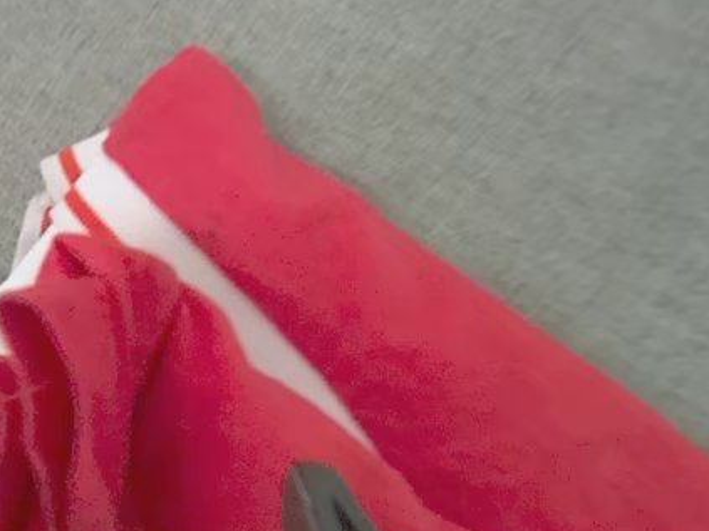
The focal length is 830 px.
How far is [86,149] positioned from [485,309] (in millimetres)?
85

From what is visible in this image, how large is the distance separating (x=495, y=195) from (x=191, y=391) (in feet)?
0.244

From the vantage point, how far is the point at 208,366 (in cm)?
13.2

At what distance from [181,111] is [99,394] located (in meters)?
0.065

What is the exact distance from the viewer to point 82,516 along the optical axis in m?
0.114

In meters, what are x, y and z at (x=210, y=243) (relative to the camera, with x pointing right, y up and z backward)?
(-0.025, 0.004, -0.153)

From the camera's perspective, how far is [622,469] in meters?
0.145

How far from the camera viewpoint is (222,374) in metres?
0.132

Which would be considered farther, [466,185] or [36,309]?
[466,185]

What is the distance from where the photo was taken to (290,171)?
0.165 meters

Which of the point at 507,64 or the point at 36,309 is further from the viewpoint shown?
the point at 507,64

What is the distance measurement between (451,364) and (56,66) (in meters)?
0.115

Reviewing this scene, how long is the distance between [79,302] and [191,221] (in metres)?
0.033

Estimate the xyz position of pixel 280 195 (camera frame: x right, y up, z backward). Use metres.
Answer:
(-0.013, 0.013, -0.156)

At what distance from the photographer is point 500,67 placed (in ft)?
0.603

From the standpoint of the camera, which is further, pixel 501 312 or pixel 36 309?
pixel 501 312

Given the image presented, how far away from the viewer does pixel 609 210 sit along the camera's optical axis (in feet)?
0.569

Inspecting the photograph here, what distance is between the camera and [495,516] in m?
0.143

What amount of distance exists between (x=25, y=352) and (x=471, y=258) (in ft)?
0.289

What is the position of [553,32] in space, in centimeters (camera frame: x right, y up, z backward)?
(3.7, 4.5, -18.6)

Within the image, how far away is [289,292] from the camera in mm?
149
